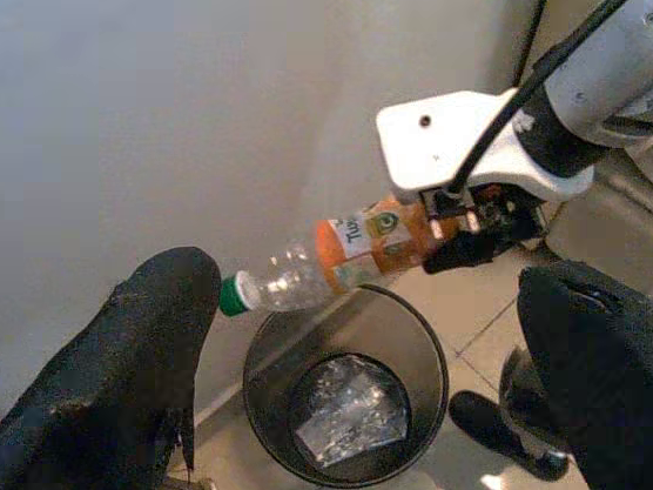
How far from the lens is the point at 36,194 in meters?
0.33

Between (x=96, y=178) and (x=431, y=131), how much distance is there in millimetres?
259

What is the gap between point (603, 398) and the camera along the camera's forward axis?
2.92 inches

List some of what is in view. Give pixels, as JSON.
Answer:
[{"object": "clear plastic orange-juice bottle", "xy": [343, 257]}]

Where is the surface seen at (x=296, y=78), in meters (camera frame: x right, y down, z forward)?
(-0.026, -0.148, 0.422)

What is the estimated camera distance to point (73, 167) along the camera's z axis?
1.087 ft

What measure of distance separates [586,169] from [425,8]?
0.33 metres

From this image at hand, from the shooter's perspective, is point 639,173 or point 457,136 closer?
point 457,136

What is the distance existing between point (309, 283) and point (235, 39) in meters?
0.19

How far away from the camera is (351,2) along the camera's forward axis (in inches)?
16.15

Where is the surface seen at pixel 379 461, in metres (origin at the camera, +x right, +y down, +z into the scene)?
(0.080, 0.323, 0.718)

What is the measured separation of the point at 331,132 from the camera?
505 millimetres

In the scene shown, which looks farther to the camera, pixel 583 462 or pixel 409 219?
pixel 409 219

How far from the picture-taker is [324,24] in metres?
0.41

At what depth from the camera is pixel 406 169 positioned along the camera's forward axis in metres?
0.20

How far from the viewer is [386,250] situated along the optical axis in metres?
0.28

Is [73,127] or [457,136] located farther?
[73,127]
